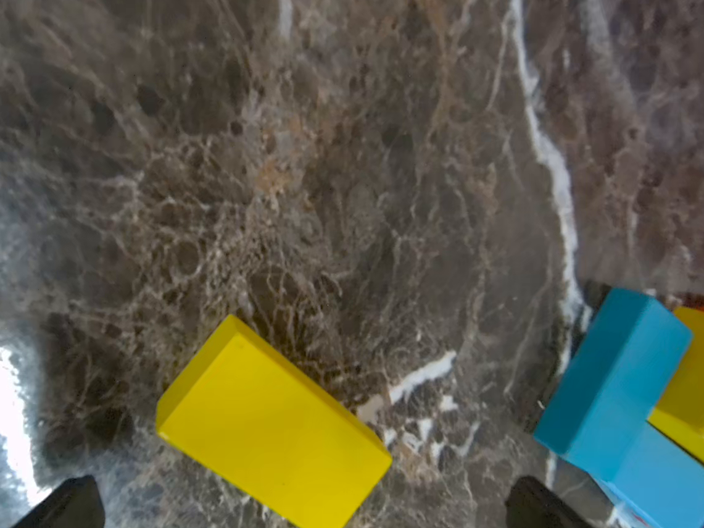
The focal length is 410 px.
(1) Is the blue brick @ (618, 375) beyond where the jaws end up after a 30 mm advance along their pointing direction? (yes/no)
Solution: yes
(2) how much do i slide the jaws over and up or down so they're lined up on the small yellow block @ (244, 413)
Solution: left 14 mm, up 11 mm
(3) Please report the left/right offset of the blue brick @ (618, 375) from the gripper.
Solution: right 109 mm
